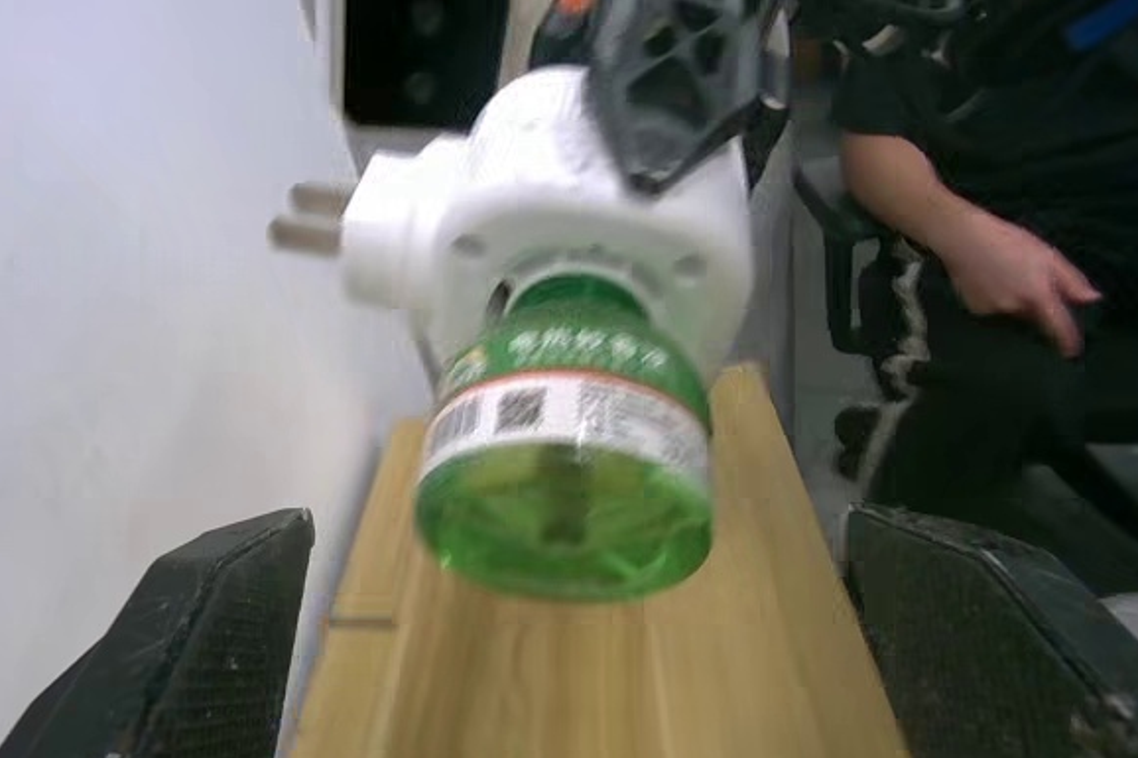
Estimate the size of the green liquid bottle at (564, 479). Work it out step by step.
Actual span ≈ 4.7 cm
Edges: (564, 276), (564, 599)
Span in pixels = 599 - 276 = 323 px
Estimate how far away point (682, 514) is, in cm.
9.4
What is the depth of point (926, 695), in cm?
8.4
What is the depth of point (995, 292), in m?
0.856
